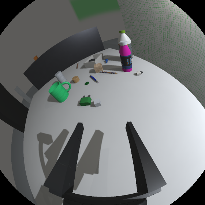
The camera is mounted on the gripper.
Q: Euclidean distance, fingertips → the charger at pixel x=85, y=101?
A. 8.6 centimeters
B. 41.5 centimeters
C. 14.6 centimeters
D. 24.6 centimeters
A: C
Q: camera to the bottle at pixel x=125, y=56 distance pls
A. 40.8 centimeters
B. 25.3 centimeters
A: B
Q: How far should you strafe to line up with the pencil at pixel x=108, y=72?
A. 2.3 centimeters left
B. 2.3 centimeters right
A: B
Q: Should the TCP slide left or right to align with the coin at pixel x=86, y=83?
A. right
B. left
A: B
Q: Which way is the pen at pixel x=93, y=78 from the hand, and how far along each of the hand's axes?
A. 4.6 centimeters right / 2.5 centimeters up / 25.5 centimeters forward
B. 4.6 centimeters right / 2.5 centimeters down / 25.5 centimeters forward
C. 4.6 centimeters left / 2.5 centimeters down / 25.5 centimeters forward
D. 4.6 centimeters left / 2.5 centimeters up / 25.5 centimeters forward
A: D
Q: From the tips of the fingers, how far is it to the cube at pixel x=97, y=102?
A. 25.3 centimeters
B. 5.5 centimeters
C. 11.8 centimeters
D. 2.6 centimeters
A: C
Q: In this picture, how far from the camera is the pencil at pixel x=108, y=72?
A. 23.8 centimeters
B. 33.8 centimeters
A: B
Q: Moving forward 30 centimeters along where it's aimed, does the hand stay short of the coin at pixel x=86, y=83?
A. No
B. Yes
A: A
